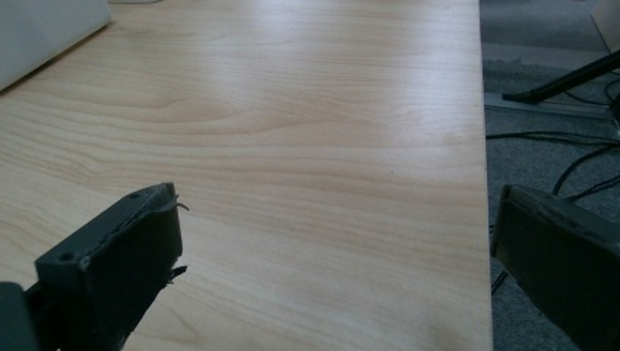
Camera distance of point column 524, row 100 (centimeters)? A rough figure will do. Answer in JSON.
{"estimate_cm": 116}
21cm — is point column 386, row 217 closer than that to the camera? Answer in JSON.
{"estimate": true}
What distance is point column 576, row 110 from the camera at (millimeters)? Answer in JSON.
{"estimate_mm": 1118}
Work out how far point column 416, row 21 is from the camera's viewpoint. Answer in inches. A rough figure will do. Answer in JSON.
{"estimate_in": 11}
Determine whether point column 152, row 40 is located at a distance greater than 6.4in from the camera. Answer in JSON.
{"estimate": true}
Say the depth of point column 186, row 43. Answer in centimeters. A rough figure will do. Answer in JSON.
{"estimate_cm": 28}
